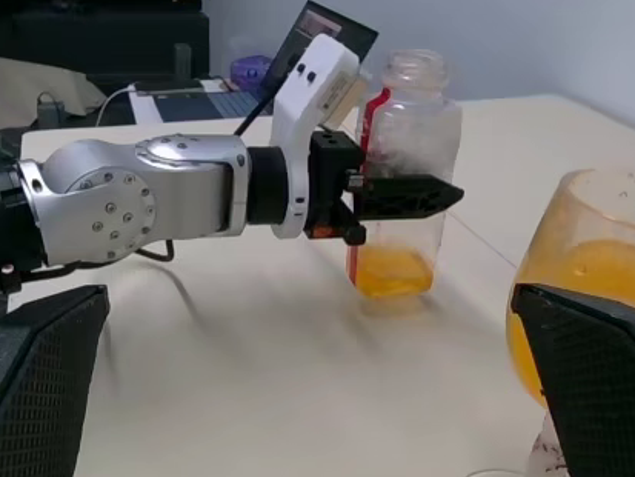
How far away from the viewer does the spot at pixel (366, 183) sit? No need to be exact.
The range from the camera to the spot at pixel (366, 183) is 37cm.

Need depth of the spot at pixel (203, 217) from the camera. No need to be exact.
From where the picture was taken, the spot at pixel (203, 217) is about 35cm away.

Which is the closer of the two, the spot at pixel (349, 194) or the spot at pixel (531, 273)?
Between the spot at pixel (349, 194) and the spot at pixel (531, 273), the one closer to the camera is the spot at pixel (531, 273).

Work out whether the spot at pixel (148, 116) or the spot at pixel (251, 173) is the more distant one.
From the camera's viewpoint, the farther of the spot at pixel (148, 116) and the spot at pixel (251, 173) is the spot at pixel (148, 116).

